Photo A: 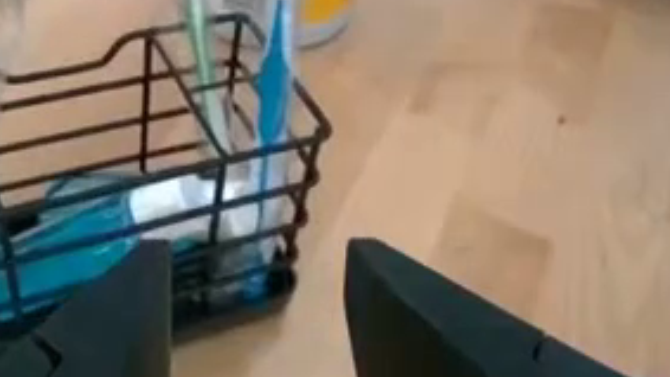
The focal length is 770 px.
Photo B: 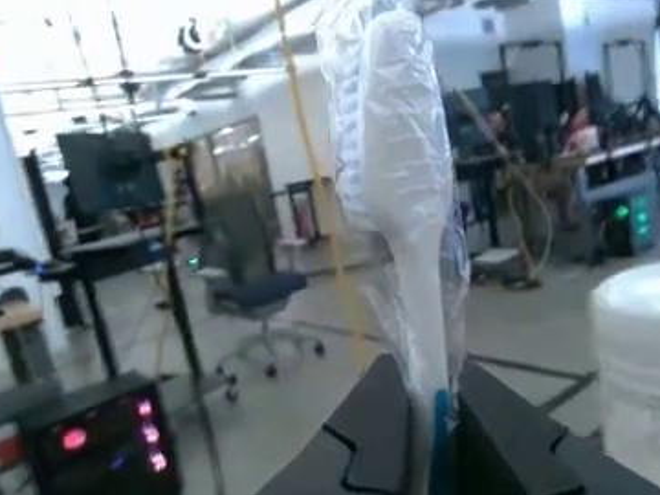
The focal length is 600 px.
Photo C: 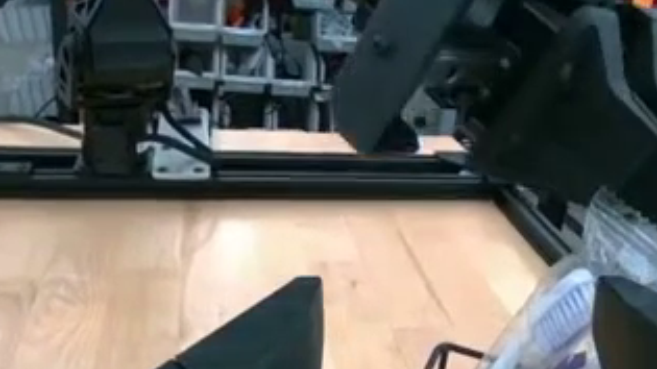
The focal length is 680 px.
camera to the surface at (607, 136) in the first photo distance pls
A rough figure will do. about 45 cm
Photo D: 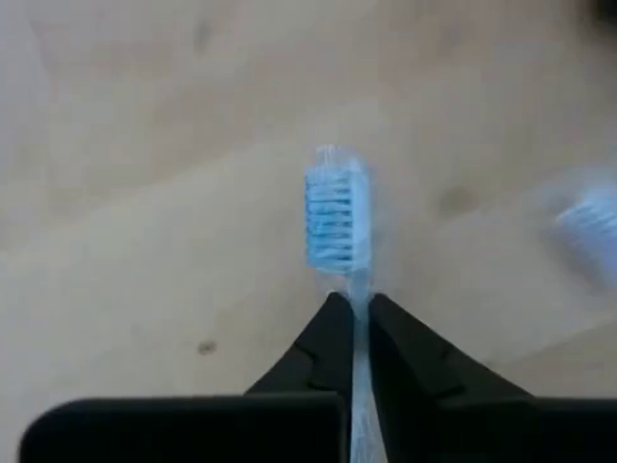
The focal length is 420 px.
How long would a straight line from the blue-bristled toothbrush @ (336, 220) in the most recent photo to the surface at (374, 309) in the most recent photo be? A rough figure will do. about 4 cm
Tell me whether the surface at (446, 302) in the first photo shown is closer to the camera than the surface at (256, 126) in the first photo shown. yes
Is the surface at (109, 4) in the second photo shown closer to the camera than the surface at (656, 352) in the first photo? no
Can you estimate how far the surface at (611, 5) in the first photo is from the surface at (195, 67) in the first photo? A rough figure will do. about 36 cm
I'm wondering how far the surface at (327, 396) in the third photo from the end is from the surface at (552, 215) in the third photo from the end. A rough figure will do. about 245 cm
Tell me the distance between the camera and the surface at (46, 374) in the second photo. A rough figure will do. about 237 cm
